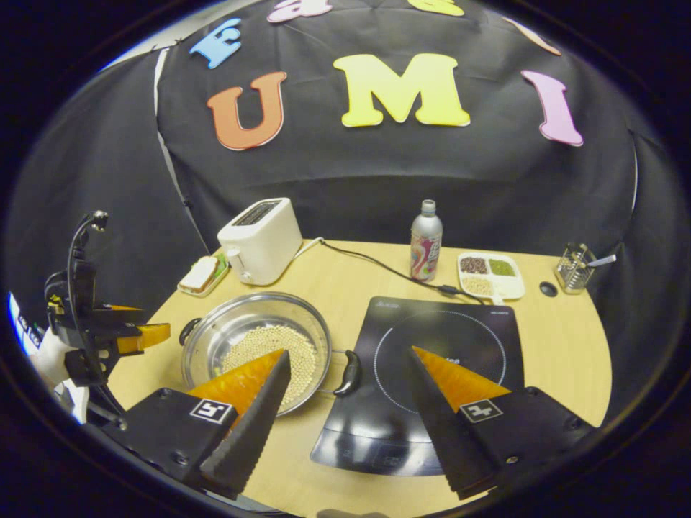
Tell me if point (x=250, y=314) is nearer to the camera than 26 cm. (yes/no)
no
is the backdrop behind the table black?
yes
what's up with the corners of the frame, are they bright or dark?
dark, fisheye vignette
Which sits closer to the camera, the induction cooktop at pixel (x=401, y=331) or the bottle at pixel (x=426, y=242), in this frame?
induction cooktop
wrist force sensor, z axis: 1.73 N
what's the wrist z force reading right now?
The wrist z force reads 1.73 N.
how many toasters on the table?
one
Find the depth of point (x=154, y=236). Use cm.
65.6
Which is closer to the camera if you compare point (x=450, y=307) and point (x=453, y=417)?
point (x=453, y=417)
